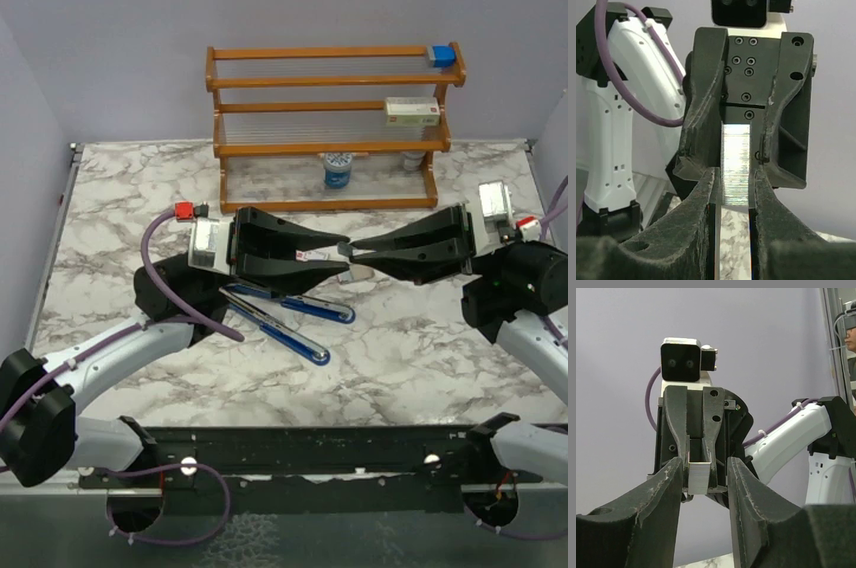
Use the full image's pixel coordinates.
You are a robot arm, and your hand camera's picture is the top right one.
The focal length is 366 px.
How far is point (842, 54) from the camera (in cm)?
74.9
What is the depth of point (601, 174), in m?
0.517
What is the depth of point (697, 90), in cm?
20.6
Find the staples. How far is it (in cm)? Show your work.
Pixel: (735, 164)
Edges: (721, 166), (750, 166)
Span in pixels = 750 − 721 = 29 px
Physical span ≈ 1.1 cm
Depth = focal length × physical span / span in pixels = 366 × 1.1 / 29 = 13.9 cm
